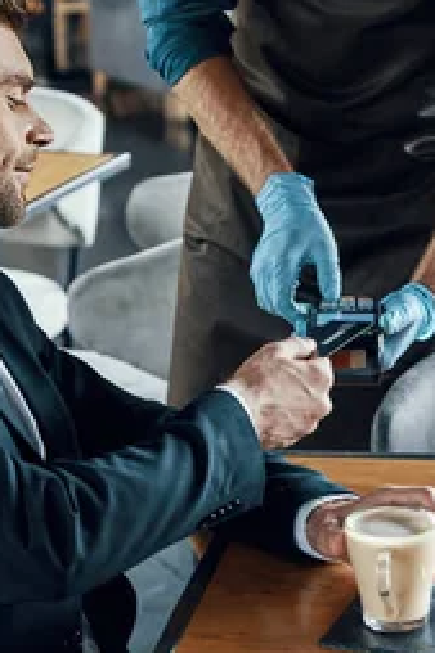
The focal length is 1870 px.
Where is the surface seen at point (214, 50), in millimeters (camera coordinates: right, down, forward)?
(-3, -343, 2303)

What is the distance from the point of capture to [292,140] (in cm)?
228

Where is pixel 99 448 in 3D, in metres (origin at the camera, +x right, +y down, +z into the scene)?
(-0.12, 0.12, 1.90)

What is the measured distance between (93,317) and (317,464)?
4.22 feet

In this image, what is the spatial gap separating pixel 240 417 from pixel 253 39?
776 mm

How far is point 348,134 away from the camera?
7.47 feet

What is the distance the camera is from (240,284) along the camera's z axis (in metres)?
2.31

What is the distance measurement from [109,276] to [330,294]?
1.10m

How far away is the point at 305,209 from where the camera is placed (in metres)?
2.09

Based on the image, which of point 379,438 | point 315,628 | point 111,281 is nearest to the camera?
point 315,628

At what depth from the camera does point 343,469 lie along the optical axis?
6.20 feet

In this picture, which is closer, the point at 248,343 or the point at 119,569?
the point at 119,569

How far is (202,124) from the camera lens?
7.54ft

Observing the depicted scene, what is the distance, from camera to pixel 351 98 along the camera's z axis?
2.26 metres

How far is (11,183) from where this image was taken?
5.58 ft

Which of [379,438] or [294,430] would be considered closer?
[294,430]

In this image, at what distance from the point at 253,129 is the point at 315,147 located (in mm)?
104

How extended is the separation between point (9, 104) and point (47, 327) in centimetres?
163

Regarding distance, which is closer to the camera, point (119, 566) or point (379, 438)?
point (119, 566)

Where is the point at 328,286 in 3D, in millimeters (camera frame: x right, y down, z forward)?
(122, -44, 2054)

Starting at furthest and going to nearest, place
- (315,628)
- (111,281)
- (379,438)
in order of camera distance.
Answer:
(111,281)
(379,438)
(315,628)

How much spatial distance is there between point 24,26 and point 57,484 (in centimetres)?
46

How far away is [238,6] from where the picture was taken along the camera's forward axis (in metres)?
2.34
